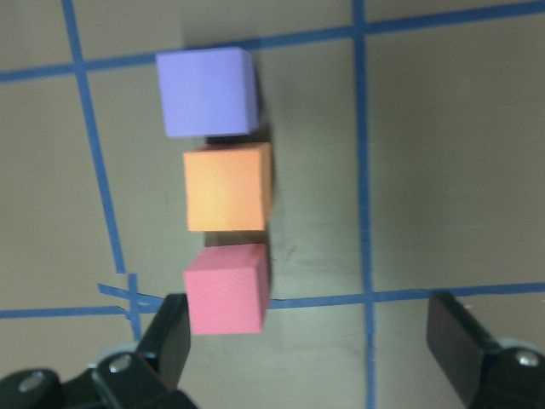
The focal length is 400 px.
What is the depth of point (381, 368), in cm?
41.2
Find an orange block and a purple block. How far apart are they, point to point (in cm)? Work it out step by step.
Orange block: pixel (227, 176), depth ≈ 31.2 cm
Purple block: pixel (207, 85), depth ≈ 29.3 cm
Gap across the image ≈ 6.7 cm
Depth gap = 31.2 - 29.3 = 1.9 cm
Total distance = √(gap across the image² + depth gap²) = √(6.7² + 1.9²) = 7.0 cm
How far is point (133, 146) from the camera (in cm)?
37.3
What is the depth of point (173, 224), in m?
0.390
